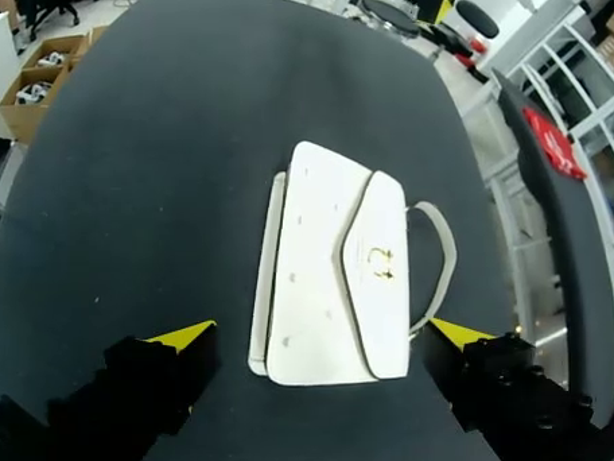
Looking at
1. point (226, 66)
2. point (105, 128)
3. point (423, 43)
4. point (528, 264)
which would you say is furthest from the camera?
point (423, 43)

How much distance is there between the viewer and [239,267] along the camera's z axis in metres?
0.252

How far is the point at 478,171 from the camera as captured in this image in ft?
1.520

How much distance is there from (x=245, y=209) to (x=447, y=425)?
0.348 meters

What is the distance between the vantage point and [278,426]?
208 mm

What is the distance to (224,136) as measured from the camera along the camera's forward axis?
296 mm

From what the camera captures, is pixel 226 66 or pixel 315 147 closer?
pixel 315 147

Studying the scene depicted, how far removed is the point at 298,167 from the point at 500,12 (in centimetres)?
365.9

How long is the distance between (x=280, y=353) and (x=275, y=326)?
0.75 inches

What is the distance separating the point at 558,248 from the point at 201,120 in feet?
3.265

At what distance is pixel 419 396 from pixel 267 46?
1.734ft

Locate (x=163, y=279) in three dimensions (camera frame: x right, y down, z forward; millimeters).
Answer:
(-124, 43, 223)

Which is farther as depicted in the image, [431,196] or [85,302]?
[431,196]

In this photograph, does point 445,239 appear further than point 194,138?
Yes

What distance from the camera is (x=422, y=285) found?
1.045ft

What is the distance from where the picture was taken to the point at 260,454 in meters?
0.192

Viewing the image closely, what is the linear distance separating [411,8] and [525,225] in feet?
6.204

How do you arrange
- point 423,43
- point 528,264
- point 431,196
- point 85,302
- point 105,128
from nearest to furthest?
point 85,302
point 105,128
point 431,196
point 528,264
point 423,43

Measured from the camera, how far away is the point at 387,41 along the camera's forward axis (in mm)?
545

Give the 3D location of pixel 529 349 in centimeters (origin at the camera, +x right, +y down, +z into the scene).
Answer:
(6.8, 3.8, 6.3)

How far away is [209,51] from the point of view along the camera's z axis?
33.8 centimetres

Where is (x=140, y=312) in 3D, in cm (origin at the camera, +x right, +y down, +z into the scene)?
(-14.1, 7.0, 20.5)

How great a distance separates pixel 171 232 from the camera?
0.240 metres
